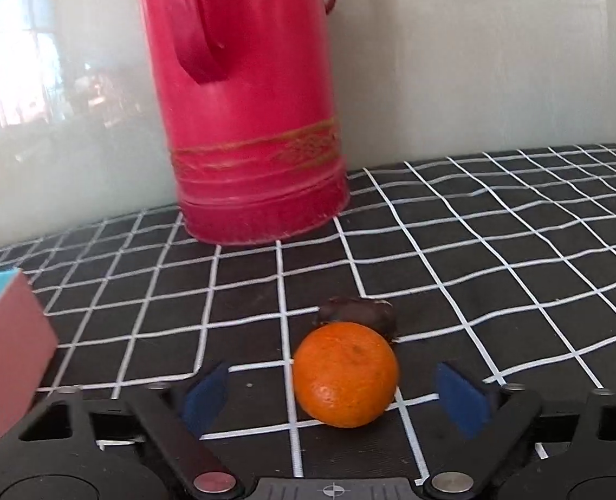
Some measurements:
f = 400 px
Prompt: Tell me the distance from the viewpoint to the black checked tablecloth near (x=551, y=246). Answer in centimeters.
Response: 23.4 cm.

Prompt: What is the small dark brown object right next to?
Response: It is right next to the orange fruit, just behind it.

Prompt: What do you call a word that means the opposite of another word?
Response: An antonym

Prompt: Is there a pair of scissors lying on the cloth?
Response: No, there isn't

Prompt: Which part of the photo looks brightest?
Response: The upper left corner is brightest, where light glares on the pale background.

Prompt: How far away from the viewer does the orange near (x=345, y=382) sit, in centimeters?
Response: 13.2 cm.

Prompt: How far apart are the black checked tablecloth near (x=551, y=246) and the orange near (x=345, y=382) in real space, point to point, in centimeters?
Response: 18.7 cm.

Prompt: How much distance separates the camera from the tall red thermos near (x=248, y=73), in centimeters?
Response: 24.0 cm.

